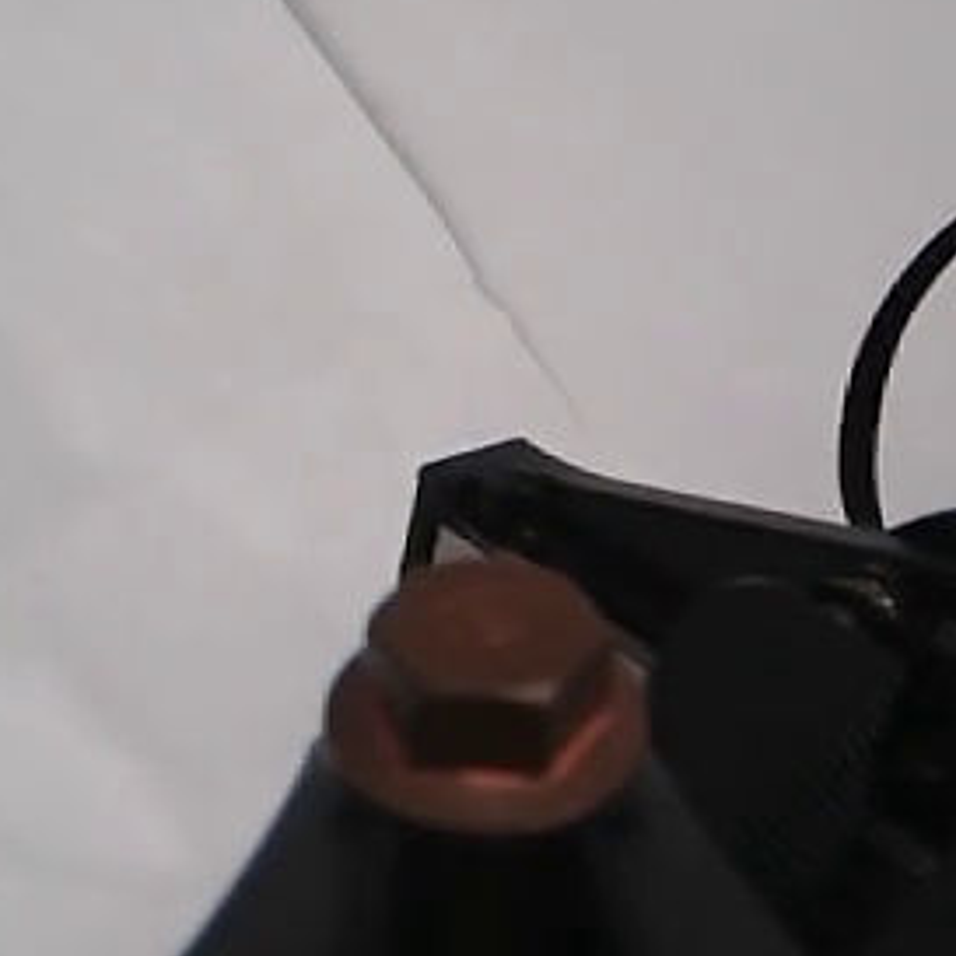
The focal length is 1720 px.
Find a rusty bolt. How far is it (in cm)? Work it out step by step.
Position in the image: (481, 716)
Endpoints: (330, 695), (639, 695)
Span in the image = 639 - 330 = 309 px
Physical span ≈ 1.9 cm
Depth = focal length × physical span / span in the image = 1720 × 1.9 / 309 = 10.6 cm
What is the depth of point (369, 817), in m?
0.101
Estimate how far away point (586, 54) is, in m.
0.735
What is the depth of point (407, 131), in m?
0.783
